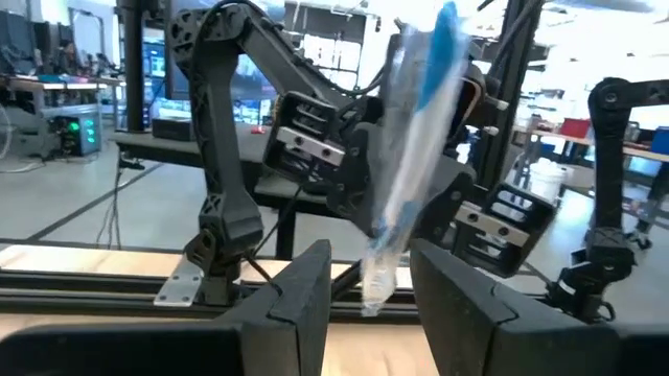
(1) Find the depth of the point at [81, 282]. (Unit: m)
Solution: around 0.49 m
(2) Find the depth of the point at [202, 160]. (Unit: m)
Solution: around 0.45 m
(3) Find the depth of the point at [193, 204]. (Unit: m)
Solution: around 3.11 m
(4) Find the depth of the point at [439, 344]. (Unit: m)
Solution: around 0.08 m
(5) Find the depth of the point at [93, 227]. (Unit: m)
Solution: around 2.47 m
(6) Find the depth of the point at [168, 236]. (Unit: m)
Solution: around 2.45 m
(7) How far is the point at [93, 227] away from the point at [168, 236] (m)?
Solution: around 0.57 m
(8) depth from camera for the point at [559, 97]
(Unit: m)
Solution: around 4.23 m
